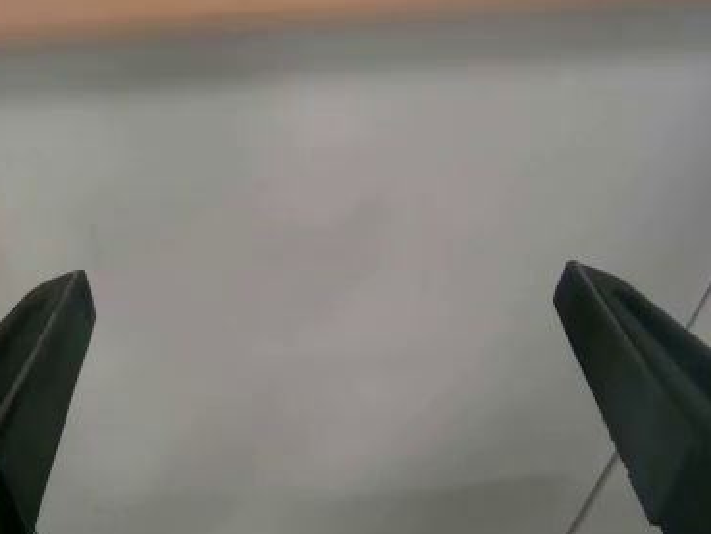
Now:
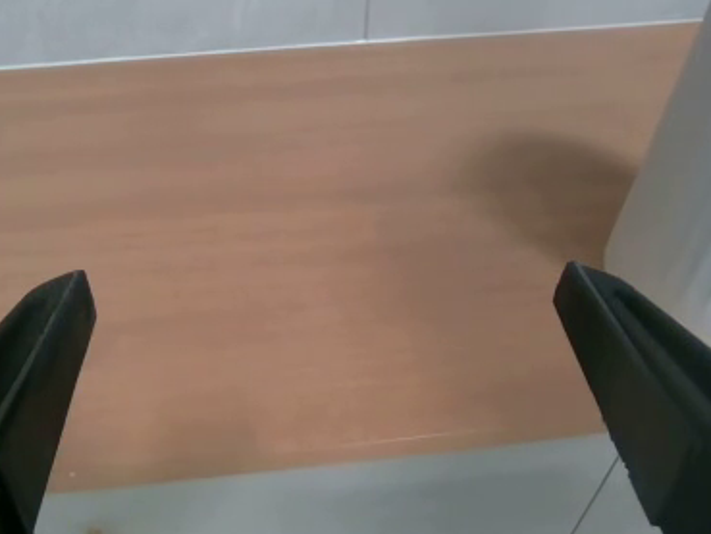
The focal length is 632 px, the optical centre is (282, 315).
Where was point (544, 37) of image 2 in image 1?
out of view
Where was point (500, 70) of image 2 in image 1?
out of view
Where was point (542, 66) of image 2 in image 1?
out of view
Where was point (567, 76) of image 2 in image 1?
out of view
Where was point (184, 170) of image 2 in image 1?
out of view
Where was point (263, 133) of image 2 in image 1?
out of view
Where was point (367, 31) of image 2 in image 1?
out of view
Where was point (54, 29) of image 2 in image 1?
out of view
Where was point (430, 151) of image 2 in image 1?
out of view
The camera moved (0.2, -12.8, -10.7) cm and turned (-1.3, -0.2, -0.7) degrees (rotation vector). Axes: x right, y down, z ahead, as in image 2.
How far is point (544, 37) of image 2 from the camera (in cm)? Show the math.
Same point in image 1: out of view, so can't triangulate
Depth ≈ 69.8 cm
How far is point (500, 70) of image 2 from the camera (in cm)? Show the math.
Same point in image 1: out of view, so can't triangulate
Depth ≈ 62.7 cm
